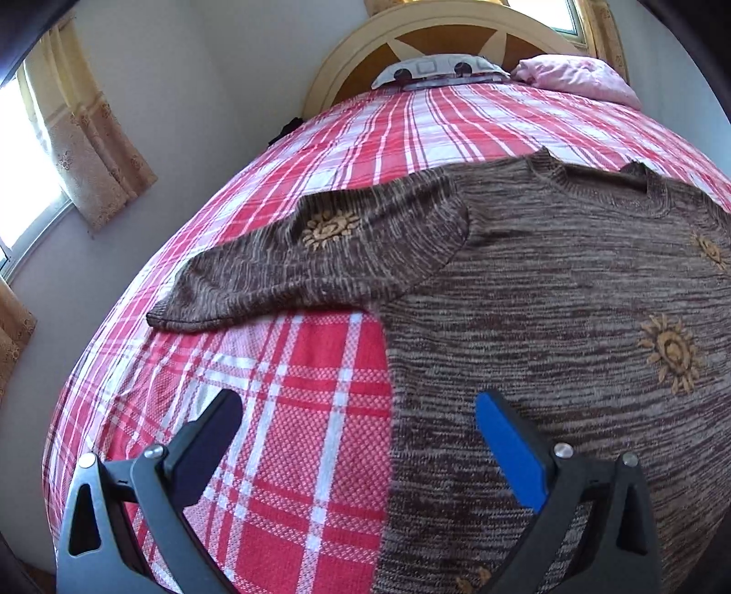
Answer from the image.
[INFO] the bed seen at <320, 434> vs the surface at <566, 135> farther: the surface at <566, 135>
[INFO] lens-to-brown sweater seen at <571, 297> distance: 0.13 m
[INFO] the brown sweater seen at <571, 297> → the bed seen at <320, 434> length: 0.16 m
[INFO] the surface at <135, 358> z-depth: 0.22 m
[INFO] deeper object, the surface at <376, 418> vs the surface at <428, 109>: the surface at <428, 109>
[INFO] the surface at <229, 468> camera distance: 0.13 m
